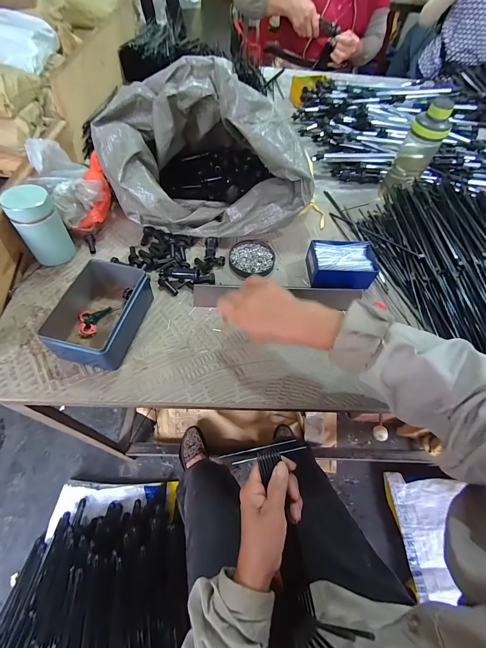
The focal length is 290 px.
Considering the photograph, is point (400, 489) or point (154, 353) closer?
point (154, 353)

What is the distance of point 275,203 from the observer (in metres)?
0.538

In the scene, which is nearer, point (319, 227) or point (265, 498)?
point (265, 498)

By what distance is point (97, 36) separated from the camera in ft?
2.389

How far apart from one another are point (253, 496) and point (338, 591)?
242 mm

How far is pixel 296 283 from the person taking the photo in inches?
20.78

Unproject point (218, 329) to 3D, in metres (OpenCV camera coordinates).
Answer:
(-0.039, 0.009, 0.464)

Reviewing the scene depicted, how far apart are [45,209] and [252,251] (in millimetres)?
345

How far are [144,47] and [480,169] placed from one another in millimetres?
1010

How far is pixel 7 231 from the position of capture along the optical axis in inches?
18.01

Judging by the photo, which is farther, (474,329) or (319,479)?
(319,479)

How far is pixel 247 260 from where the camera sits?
1.778ft

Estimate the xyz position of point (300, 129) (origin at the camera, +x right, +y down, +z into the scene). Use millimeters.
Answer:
(169, -567, 849)

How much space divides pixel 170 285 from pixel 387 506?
3.566 feet

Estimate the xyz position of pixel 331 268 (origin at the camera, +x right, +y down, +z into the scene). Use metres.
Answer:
(0.153, -0.097, 0.506)

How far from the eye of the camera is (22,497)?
40.00 inches

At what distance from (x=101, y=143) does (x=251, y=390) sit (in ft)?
1.531

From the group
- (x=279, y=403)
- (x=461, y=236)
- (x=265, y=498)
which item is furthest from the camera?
(x=461, y=236)

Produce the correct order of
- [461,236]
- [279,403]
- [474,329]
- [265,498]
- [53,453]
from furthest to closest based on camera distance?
[53,453] > [461,236] > [474,329] > [279,403] > [265,498]

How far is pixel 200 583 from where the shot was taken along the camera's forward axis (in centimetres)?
33.6

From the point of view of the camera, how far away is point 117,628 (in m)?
0.739

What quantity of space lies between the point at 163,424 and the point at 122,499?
0.936 feet

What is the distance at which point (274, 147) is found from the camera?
472 millimetres
